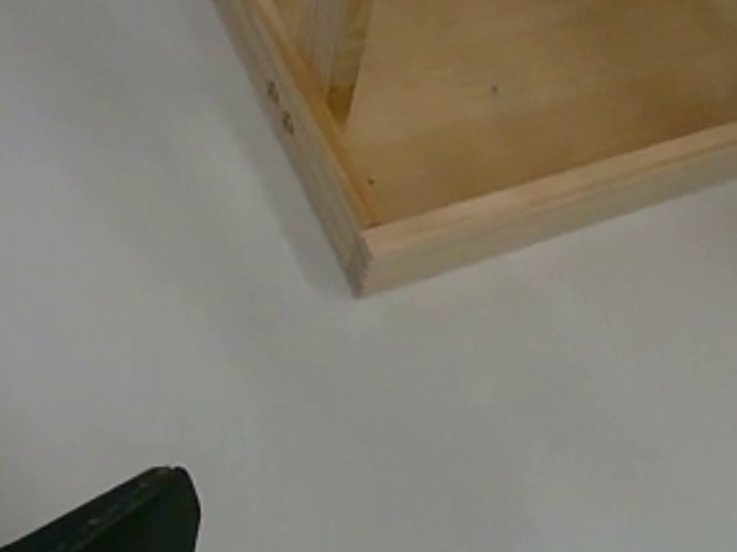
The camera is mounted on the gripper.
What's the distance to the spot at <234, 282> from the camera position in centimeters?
55.9cm

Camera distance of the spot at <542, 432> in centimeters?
53.7cm

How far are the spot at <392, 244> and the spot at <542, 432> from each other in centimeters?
13.4cm

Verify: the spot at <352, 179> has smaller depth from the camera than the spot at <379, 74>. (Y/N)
Y

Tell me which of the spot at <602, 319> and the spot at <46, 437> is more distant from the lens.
the spot at <602, 319>

